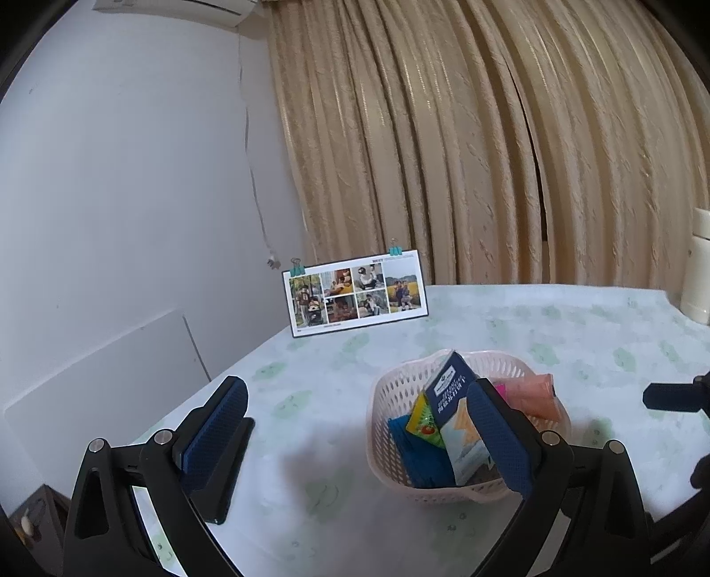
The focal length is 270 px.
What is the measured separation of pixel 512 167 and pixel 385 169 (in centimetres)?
49.0

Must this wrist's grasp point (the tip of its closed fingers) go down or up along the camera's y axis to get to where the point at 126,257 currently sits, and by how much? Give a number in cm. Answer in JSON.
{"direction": "up", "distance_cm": 16.6}

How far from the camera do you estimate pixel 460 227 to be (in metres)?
0.923

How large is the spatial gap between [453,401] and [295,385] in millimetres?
264

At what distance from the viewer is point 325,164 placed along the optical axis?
113.9cm

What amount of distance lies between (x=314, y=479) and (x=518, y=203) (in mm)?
1009

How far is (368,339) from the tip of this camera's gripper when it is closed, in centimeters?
38.3

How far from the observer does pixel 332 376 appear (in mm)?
412

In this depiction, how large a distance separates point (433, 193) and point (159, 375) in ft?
3.762

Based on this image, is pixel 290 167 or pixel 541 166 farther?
pixel 290 167

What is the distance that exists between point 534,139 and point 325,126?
88.6cm

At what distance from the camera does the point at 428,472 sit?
0.594 ft

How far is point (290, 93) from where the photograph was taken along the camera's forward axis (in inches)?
41.57

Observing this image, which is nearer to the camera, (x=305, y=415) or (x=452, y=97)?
(x=305, y=415)

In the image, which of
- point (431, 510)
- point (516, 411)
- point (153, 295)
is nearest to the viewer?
point (516, 411)

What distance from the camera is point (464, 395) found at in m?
0.200

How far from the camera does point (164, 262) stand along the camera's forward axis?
0.728 m

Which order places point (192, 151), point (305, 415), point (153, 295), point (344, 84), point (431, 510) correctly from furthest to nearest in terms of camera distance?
point (344, 84)
point (192, 151)
point (153, 295)
point (305, 415)
point (431, 510)

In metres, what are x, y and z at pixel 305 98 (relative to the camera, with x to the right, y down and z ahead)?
(-0.236, -0.958, 1.017)

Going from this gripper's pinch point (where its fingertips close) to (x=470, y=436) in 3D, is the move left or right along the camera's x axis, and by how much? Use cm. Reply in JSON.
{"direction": "right", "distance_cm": 8.3}

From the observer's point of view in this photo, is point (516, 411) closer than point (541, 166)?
Yes

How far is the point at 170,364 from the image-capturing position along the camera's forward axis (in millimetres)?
730

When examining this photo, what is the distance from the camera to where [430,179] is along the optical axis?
3.001 ft

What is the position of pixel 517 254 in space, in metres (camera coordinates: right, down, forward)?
(0.592, -0.170, 0.867)

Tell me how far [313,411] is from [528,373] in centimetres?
26.3

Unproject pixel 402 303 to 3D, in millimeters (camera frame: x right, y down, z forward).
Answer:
(97, 6, 566)

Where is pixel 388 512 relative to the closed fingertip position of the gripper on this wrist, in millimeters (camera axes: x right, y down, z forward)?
(28, 149, 53)
